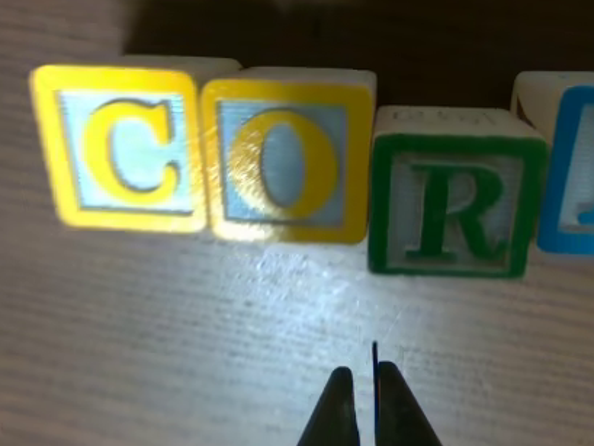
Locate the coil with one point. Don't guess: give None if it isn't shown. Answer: None
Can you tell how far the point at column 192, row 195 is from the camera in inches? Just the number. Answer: 3.6
